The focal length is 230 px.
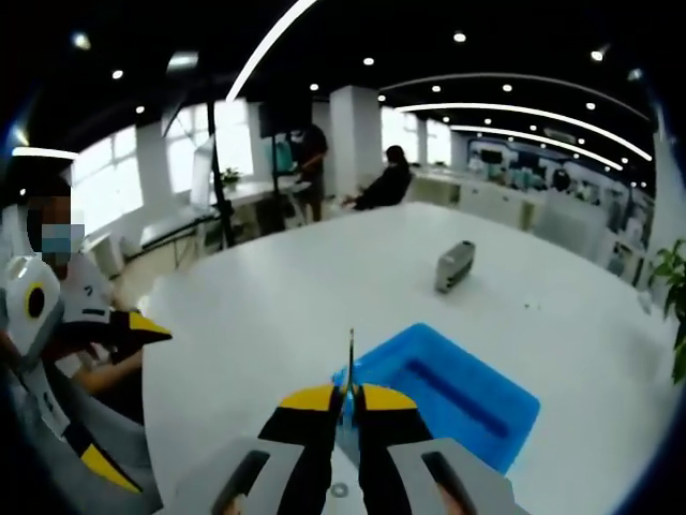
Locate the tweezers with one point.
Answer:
[349,370]

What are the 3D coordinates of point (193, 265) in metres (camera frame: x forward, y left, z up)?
(0.536, 0.429, 0.023)

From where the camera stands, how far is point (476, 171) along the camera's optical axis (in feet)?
12.688

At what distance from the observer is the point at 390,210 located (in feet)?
2.967

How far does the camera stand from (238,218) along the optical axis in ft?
7.513

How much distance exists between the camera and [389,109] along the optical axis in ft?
12.634

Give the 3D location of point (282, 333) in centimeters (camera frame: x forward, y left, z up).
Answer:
(31.5, 9.3, -8.7)

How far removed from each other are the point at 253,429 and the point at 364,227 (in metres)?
0.631

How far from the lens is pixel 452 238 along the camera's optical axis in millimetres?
619

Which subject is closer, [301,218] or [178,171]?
[301,218]

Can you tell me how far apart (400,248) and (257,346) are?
411mm

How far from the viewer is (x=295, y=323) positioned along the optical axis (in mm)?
333

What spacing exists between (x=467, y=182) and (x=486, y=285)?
2305 millimetres

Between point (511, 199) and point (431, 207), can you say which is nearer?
point (431, 207)

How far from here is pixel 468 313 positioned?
1.081 feet

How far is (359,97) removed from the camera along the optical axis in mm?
2827

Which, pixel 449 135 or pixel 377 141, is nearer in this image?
pixel 377 141

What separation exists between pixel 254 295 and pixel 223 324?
0.290 ft
